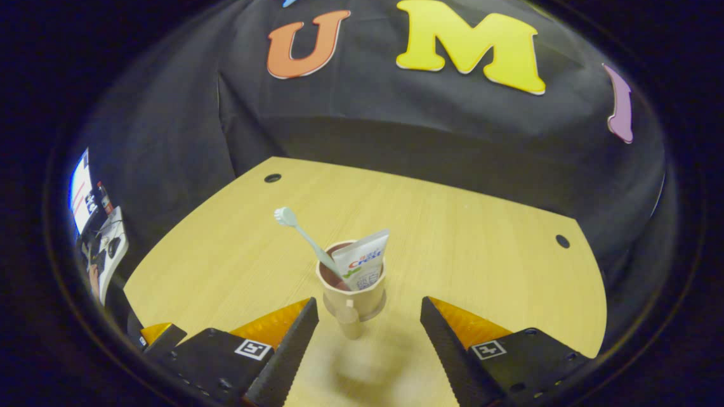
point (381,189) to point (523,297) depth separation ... 27.6 centimeters.
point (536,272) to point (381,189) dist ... 41.2 centimeters.
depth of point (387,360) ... 17.2 centimeters.
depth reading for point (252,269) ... 29.0 centimeters.
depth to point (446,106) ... 38.5 centimeters.
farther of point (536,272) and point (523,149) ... Point (523,149).
